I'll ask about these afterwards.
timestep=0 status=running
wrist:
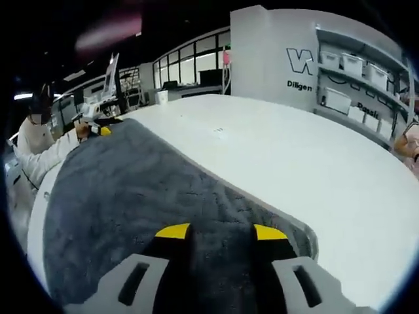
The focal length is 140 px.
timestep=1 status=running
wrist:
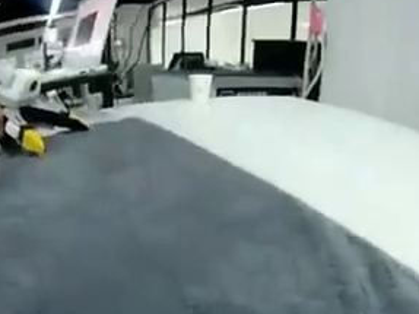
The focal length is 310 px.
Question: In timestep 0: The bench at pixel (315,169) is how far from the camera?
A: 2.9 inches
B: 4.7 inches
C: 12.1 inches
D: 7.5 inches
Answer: D

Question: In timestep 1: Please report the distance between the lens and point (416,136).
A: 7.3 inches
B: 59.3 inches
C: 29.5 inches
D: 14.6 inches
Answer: C

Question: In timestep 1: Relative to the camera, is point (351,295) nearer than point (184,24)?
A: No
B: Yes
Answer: B

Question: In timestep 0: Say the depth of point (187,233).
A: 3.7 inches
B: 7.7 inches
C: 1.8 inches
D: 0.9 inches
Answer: A

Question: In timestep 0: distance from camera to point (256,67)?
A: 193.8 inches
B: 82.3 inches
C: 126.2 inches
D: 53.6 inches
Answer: B

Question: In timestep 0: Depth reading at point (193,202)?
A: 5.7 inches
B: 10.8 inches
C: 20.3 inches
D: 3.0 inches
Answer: A

